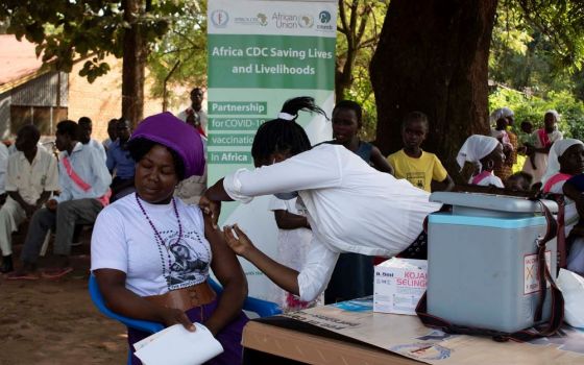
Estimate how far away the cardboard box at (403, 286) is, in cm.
242.8
